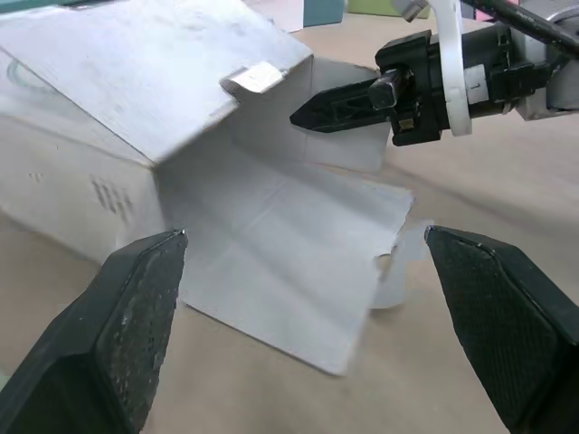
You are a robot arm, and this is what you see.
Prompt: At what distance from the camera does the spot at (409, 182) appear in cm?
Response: 28.5

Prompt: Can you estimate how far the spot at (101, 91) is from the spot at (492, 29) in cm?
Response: 19.7

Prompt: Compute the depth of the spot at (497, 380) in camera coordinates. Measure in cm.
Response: 6.9

